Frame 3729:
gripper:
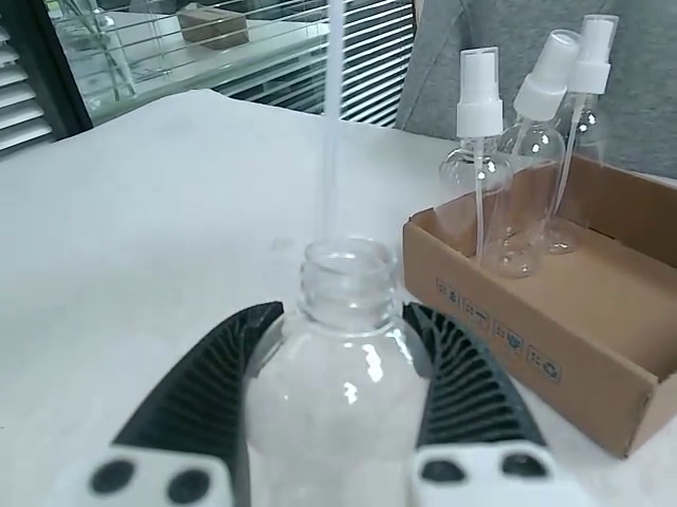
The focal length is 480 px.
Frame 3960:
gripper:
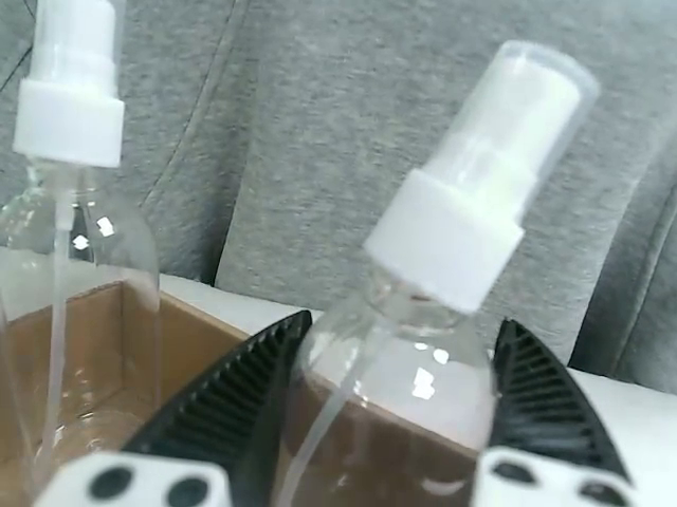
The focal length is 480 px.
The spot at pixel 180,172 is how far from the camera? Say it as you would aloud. Twenty-five centimetres
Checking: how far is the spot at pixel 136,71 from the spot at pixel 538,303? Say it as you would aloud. Twenty-two centimetres
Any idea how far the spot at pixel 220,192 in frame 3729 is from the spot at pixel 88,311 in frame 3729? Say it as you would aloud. Eighteen centimetres
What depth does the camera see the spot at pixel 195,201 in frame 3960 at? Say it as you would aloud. Twenty-six centimetres
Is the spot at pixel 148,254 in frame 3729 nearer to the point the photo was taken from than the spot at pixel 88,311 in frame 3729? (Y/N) N
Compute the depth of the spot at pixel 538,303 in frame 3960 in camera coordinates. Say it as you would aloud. Twenty-three centimetres
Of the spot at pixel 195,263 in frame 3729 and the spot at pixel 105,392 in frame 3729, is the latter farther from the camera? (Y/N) N
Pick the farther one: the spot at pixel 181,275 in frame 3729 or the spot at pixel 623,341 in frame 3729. The spot at pixel 181,275 in frame 3729
